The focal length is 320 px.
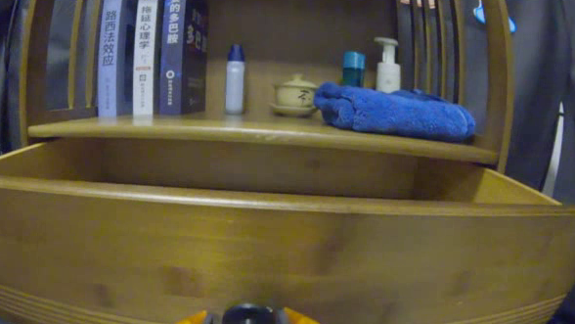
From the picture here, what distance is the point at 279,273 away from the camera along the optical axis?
0.142 m

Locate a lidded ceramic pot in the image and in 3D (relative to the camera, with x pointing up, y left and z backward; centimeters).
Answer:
(295, 95), at (12.7, -1.6, -52.5)

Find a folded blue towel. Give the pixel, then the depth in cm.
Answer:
[396, 112], 34.2 cm

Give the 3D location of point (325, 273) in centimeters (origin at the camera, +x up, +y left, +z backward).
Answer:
(-6.0, -1.9, -14.3)

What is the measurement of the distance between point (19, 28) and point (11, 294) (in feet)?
2.464

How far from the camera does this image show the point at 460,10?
37.0 centimetres

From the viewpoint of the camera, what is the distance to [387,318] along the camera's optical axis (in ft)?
0.495

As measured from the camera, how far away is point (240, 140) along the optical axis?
0.293 metres

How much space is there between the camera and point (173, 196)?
0.137 meters

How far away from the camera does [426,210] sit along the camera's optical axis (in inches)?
5.66

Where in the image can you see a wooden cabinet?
(257, 122)

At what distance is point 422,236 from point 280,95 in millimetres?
438

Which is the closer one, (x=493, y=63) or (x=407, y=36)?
(x=493, y=63)

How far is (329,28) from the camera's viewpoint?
612 mm

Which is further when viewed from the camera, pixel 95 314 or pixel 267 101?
pixel 267 101

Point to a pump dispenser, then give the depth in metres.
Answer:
(387,65), 0.550 metres

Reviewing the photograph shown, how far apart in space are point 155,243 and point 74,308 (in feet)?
0.280

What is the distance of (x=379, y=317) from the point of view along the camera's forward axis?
0.150 m

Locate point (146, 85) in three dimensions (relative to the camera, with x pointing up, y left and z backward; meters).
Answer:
(0.145, 0.219, -0.461)

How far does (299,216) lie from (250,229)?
23mm

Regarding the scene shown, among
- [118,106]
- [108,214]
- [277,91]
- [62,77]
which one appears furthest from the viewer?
[62,77]

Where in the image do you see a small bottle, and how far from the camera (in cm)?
[235,79], 52.8 cm
